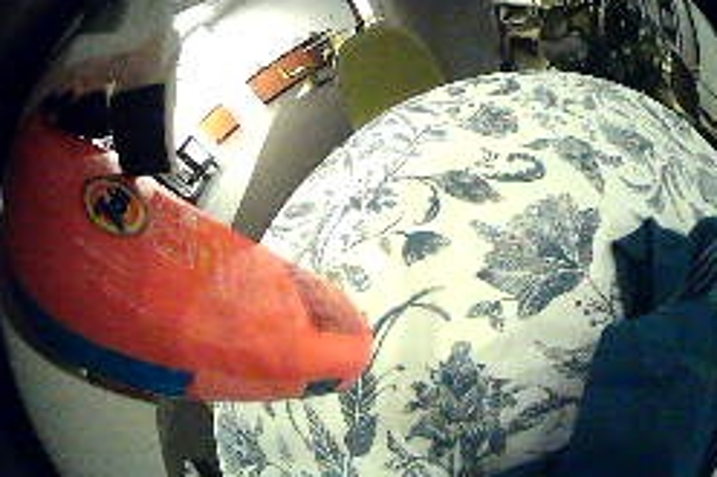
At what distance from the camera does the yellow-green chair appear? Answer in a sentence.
The yellow-green chair lies at roughly 0.714 m from the camera.
